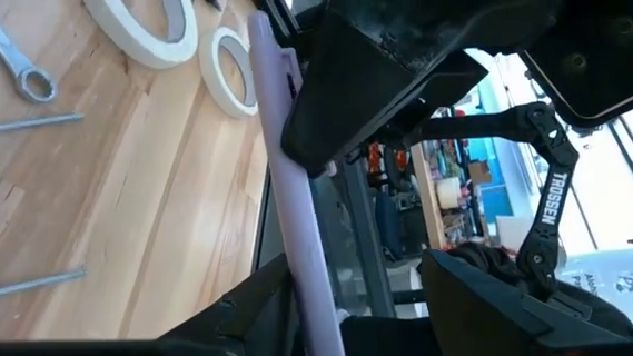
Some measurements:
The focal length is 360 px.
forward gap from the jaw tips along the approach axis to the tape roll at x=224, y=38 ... 35.4 cm.
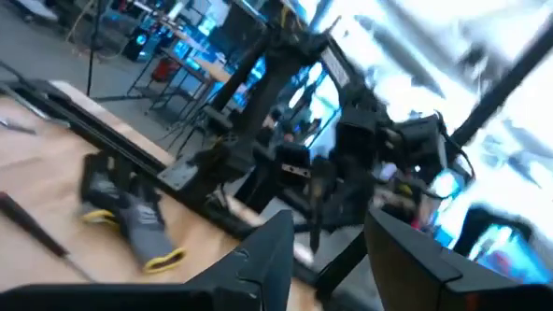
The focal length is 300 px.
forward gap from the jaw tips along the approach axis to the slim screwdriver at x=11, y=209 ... 21.8 cm.
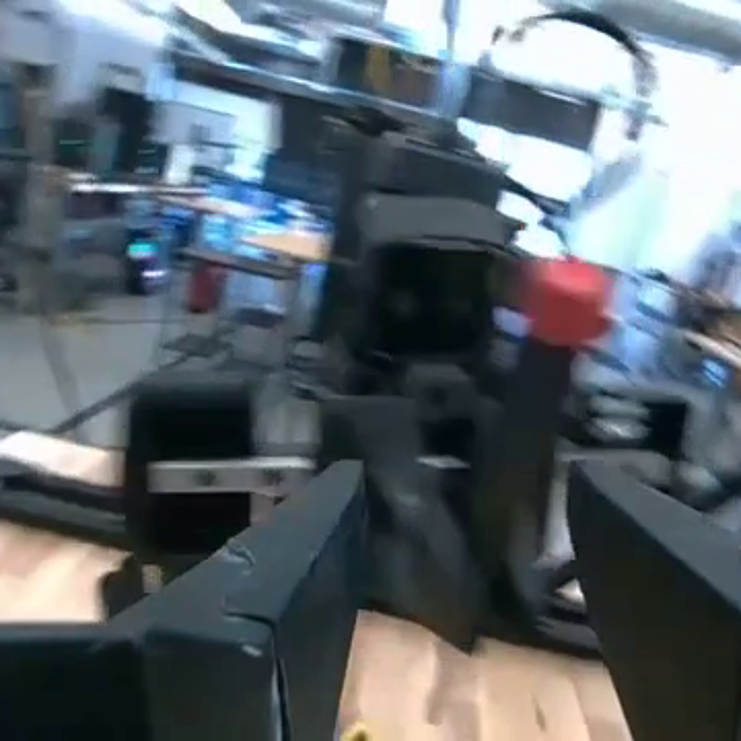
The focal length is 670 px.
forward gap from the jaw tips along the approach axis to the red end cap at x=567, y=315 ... 0.5 cm.
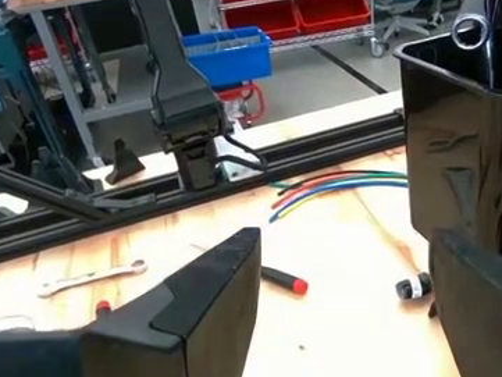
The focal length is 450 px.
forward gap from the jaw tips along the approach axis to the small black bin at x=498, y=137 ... 11.5 cm.
